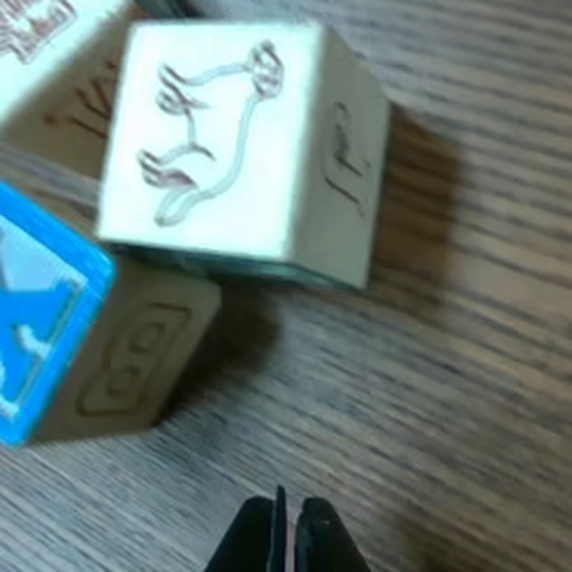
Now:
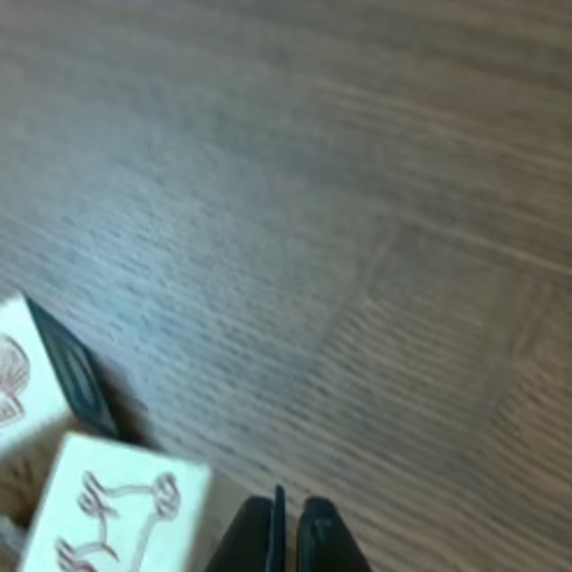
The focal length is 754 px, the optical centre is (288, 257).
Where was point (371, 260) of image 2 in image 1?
out of view
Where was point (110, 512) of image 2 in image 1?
[196, 106]
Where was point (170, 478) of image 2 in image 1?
[267, 46]
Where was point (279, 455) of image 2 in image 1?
[419, 47]
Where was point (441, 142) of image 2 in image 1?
out of view
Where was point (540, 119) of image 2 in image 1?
out of view
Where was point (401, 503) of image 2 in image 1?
out of view
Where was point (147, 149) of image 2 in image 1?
out of view
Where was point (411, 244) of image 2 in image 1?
out of view
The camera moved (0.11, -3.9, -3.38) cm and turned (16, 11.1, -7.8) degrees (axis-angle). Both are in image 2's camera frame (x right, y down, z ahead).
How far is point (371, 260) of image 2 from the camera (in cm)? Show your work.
In image 1: out of view, so can't triangulate
Estimated depth ≈ 17.5 cm
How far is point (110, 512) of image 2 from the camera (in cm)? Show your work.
In image 1: (196, 106)
Lens distortion: small
Corrected for the turn = (196, 106) rotated by (-16, -11.1, 7.8) degrees = (53, 295)
Disparity in y = 295 - 512 = -217 px
Pixels from centre = 295 - 257 = 38 px
Depth = (focal length * move down - pixels from centre * move ahead) / disparity = (754 * (-3.9) - 38 * (-3.38)) / (-217) = (-2940.6 - (-128.44)) / (-217) = -2812.16 / (-217) = 13.0 cm
